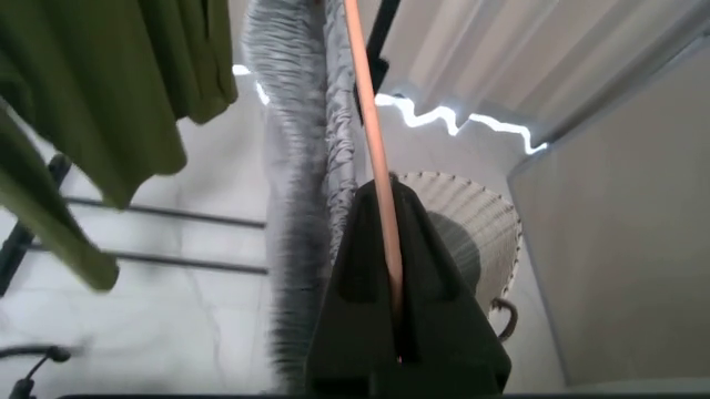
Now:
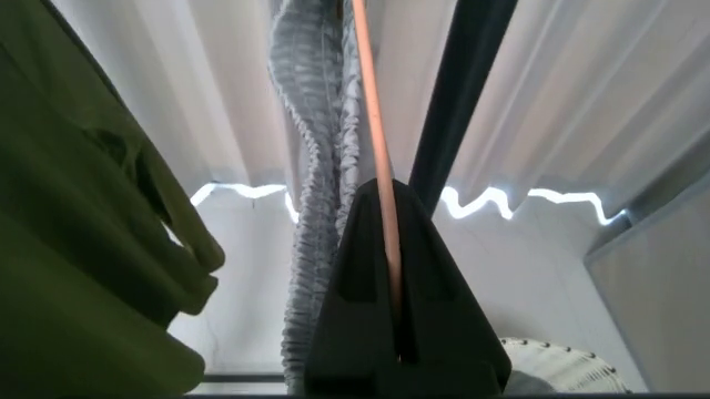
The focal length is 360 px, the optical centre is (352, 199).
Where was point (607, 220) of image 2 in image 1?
[531, 150]
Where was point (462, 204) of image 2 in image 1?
[416, 114]
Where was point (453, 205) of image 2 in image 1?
[408, 114]
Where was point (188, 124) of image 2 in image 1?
out of view
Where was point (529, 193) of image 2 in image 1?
[472, 117]
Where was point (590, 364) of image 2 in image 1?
[497, 203]
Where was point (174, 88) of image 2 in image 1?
out of view
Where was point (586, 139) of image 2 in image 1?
[528, 68]
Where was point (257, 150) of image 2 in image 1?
[238, 22]
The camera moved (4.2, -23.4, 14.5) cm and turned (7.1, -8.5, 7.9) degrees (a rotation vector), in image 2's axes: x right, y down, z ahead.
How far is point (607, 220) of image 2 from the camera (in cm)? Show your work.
Match in image 1: (531, 150)
Lens distortion: small
With the camera's turn undone = (531, 150) rotated by (-7.1, 8.5, -7.9) degrees = (594, 163)
Parallax in y = 163 - 220 = -57 px
Pixels from centre = 163 - 199 = -36 px
Depth = (focal length * move down - pixels from centre * move ahead) / parallax = (360 * (-23.4) - (-36) * 14.5) / (-57) = (-8424 - (-522)) / (-57) = -7902 / (-57) = 138.6 cm
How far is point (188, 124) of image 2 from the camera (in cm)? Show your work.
Match in image 1: out of view, so can't triangulate
Estimated depth: about 109.6 cm
